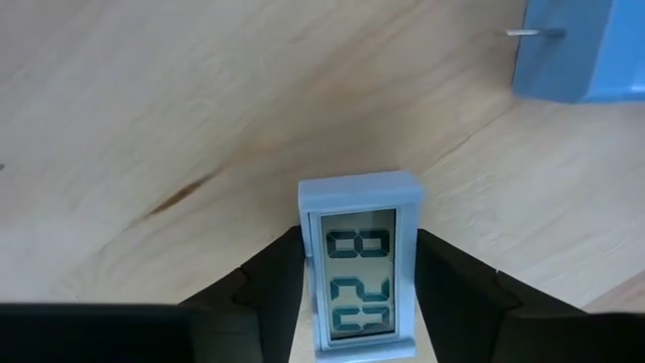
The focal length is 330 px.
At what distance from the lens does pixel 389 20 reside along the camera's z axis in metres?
0.082

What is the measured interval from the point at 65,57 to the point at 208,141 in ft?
0.129

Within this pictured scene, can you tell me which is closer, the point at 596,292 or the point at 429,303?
the point at 429,303

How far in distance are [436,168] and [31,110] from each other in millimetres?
113

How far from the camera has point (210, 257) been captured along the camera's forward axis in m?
0.105

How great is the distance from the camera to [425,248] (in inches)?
3.51

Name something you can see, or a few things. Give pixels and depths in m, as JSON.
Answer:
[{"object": "pale blue rectangular digital clock", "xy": [359, 262], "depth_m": 0.101}]

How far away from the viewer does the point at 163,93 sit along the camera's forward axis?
86 millimetres

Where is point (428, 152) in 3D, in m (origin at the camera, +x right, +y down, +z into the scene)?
(0.030, -0.009, 0.096)

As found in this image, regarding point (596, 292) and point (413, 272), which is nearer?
point (413, 272)

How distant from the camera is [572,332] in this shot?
0.042m

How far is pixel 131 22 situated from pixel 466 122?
0.092m

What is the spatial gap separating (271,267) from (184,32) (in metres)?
0.062

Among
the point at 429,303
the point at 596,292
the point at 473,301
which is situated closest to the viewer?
the point at 473,301

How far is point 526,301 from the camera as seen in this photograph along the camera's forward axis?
0.195 feet

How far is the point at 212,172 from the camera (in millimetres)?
94

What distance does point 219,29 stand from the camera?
0.081m

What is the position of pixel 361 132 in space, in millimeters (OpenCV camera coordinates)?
(10, -15, 93)
